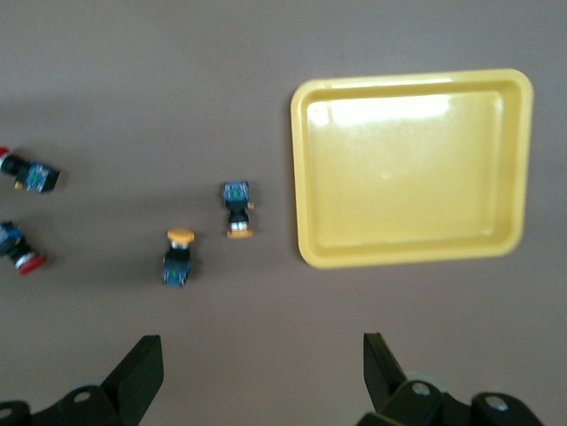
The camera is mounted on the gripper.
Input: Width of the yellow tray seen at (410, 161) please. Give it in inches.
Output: about 13.1 in
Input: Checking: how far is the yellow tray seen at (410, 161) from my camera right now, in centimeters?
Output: about 50.6 cm
